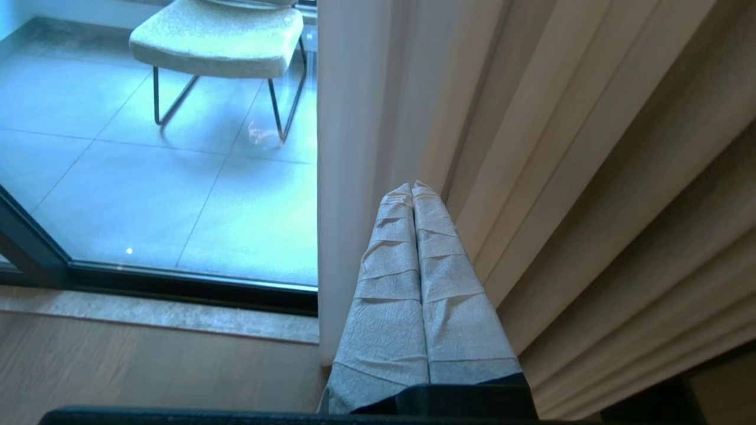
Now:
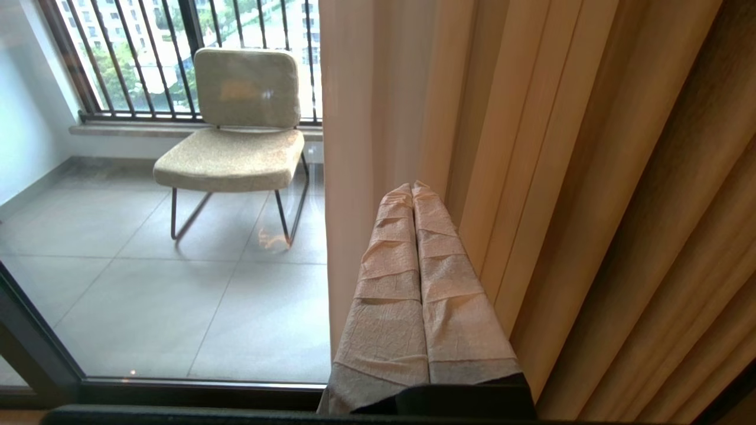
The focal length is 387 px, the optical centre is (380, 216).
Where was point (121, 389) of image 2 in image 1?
[109, 275]
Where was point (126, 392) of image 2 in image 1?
[115, 276]
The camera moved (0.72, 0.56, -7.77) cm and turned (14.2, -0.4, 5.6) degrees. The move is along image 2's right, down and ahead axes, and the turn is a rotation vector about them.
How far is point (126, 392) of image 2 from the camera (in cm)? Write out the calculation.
In image 1: (115, 276)
Lens distortion: small
Without the rotation = (115, 276) rotated by (-14.2, 0.4, -5.6) degrees = (110, 408)
Parallax in x = 110 - 126 = -16 px
Pixels from centre = 110 - 380 = -270 px
Depth = (focal length × move right - pixels from centre × move ahead) / parallax = (387 × 0.72 - (-270) × (-7.77)) / (-16) = (278.64 - 2097.9) / (-16) = -1819.26 / (-16) = 113.7 cm
